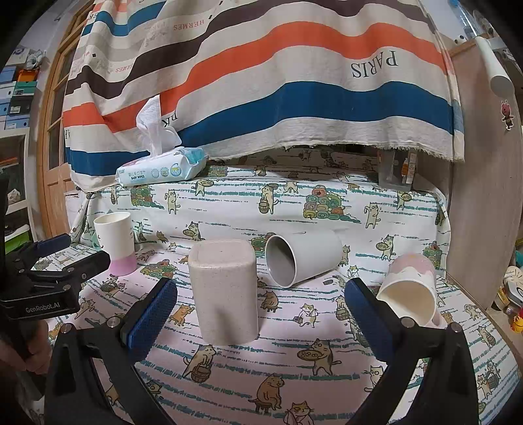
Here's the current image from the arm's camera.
the grey cup seen at (300, 259) width, estimated:
7.1 cm
d(the grey cup seen at (300, 259), the beige speckled cup seen at (223, 290)):
13.2 cm
deeper of the grey cup seen at (300, 259) and the beige speckled cup seen at (223, 290):
the grey cup
est. length of the grey cup seen at (300, 259):
13.0 cm
